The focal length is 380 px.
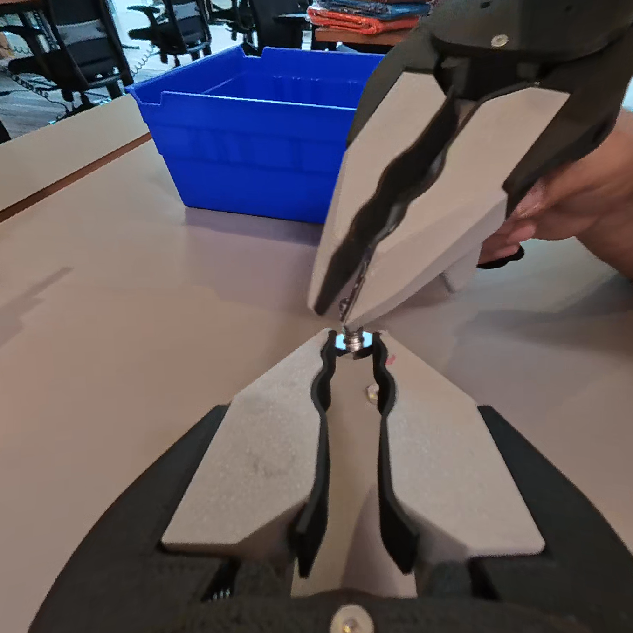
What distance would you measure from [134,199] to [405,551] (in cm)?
46.2

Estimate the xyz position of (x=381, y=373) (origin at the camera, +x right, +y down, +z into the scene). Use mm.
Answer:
(19, 17, 106)

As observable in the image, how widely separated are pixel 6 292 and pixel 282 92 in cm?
37.0

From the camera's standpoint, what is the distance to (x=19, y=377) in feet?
0.83

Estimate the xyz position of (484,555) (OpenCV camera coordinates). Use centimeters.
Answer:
(2.8, 4.0, 5.5)

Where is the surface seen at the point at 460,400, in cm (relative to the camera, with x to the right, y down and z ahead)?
(3.7, 2.2, 9.1)

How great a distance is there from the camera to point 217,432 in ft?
0.28

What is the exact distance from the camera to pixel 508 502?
0.207 feet

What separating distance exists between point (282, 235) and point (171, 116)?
0.13 meters

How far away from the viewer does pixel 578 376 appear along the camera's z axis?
0.22 metres

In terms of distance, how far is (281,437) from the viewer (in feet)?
0.27

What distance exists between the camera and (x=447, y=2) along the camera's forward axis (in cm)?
16.3

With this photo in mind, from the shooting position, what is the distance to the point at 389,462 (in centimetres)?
7.5

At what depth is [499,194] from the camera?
117mm

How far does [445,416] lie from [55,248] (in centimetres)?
39.7

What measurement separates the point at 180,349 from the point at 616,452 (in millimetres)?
272

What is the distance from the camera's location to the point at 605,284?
0.29 m
